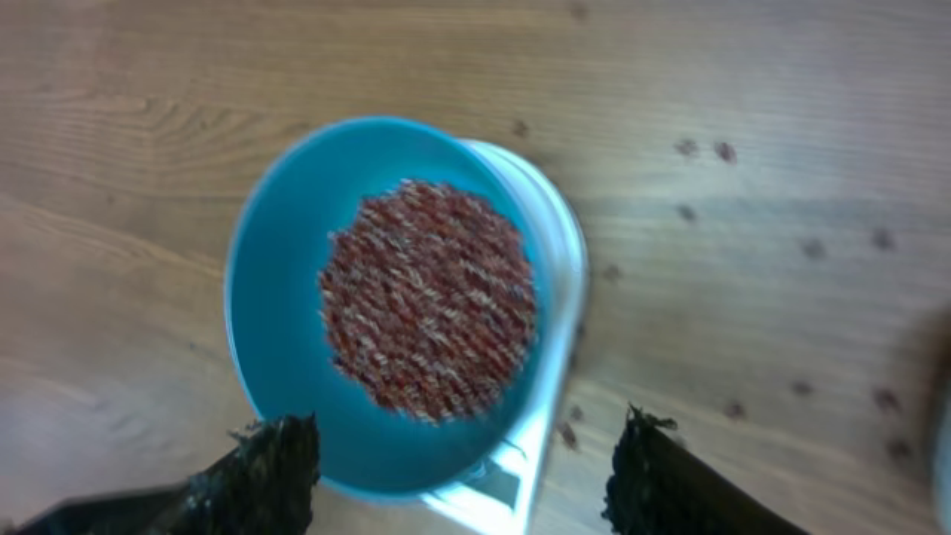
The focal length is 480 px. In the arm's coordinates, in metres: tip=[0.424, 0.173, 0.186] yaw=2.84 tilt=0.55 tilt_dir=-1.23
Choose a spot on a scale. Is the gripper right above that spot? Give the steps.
Scale: pixel (486, 503)
Where the gripper would land: (590, 328)
Error right in the picture ≈ -0.057 m
Error up in the picture ≈ -0.104 m
Picture right, in the arm's axes = (cos(yaw), sin(yaw)) = (cos(2.84), sin(2.84)) = (-0.955, 0.297)
Picture up, in the arm's axes = (-sin(yaw), cos(yaw)) = (-0.297, -0.955)
Move = error right × picture right + error up × picture up = -0.057 × (-0.955, 0.297) + (-0.104) × (-0.297, -0.955) = (0.085, 0.082) m
New position = tip + move = (0.424, 0.173) + (0.085, 0.082) = (0.509, 0.255) m
Length of the move = √(0.085² + 0.082²) = 0.118 m
Lined up (within 0.02 m)? 0.118 ≥ 0.02, so no
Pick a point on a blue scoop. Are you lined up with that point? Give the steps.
Blue scoop: pixel (391, 458)
Where the gripper would land: (590, 328)
Error right in the picture ≈ -0.086 m
Error up in the picture ≈ -0.059 m
Picture right, in the arm's axes = (cos(yaw), sin(yaw)) = (cos(2.84), sin(2.84)) = (-0.955, 0.297)
Picture up, in the arm's axes = (-sin(yaw), cos(yaw)) = (-0.297, -0.955)
Move = error right × picture right + error up × picture up = -0.086 × (-0.955, 0.297) + (-0.059) × (-0.297, -0.955) = (0.100, 0.031) m
New position = tip + move = (0.424, 0.173) + (0.100, 0.031) = (0.524, 0.204) m
Length of the move = √(0.100² + 0.031²) = 0.105 m
Lined up (within 0.02 m)? 0.105 ≥ 0.02, so no
